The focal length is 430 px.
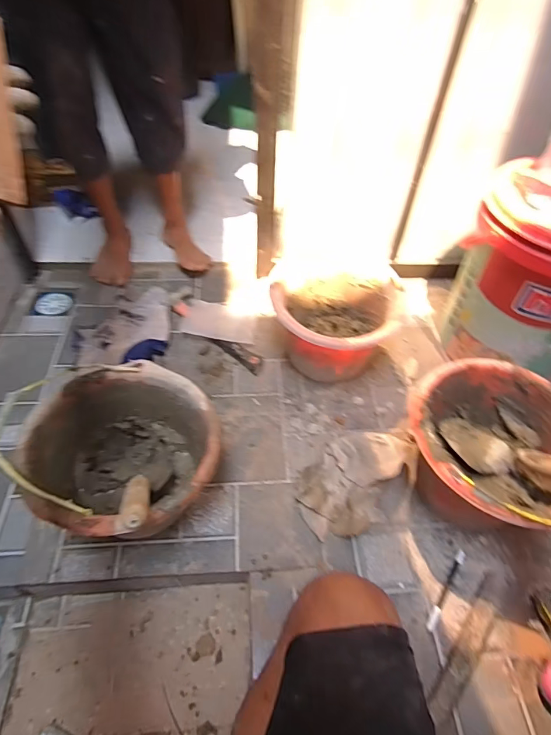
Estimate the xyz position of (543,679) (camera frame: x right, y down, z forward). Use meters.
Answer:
(0.393, 0.457, 0.633)

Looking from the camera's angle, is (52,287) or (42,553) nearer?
(42,553)

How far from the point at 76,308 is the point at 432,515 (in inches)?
37.61

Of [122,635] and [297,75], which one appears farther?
[297,75]

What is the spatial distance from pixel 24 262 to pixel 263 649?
41.67 inches

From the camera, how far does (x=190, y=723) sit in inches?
26.16

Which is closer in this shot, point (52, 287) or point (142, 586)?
point (142, 586)

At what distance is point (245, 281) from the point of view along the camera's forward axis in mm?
1191

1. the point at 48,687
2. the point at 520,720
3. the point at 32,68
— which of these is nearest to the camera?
the point at 520,720

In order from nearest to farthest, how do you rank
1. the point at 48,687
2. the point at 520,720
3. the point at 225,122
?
the point at 520,720 → the point at 48,687 → the point at 225,122

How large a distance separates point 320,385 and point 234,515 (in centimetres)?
34.8

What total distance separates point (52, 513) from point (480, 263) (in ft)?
2.816

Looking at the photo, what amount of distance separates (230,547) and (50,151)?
0.970 meters

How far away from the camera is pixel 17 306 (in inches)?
42.70

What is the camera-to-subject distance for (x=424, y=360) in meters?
1.044

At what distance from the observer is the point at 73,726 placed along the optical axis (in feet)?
2.160

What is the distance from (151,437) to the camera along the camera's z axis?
80.0 centimetres

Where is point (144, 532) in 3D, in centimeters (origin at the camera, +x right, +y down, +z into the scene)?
(-22.7, 28.6, 74.9)

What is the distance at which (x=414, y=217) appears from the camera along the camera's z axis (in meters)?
1.065

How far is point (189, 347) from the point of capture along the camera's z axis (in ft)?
3.328

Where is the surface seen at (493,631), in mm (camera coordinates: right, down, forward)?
(347, 420, 687)

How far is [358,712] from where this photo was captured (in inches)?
19.96

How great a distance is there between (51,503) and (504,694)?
0.707 metres
